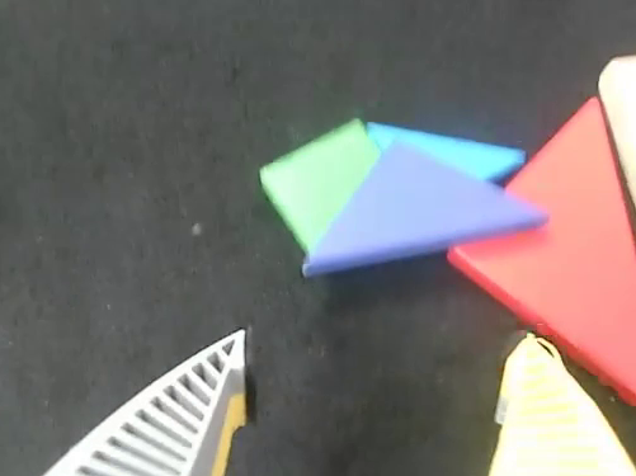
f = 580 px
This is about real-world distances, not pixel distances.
[request] Estimate the distance that separates point column 33, row 250 and point column 283, row 20. No need to be exact.
[reply] around 0.11 meters
[request] Which sits in front relative to the camera, point column 33, row 250 or point column 99, row 471?
[reply] point column 99, row 471
[request] How much farther from the viewer is point column 283, row 20 than point column 314, row 203? No need to be exact.
[reply] around 0.04 meters
[request] Let me know the depth of point column 461, row 216. No need to be exact.
[reply] around 0.15 meters
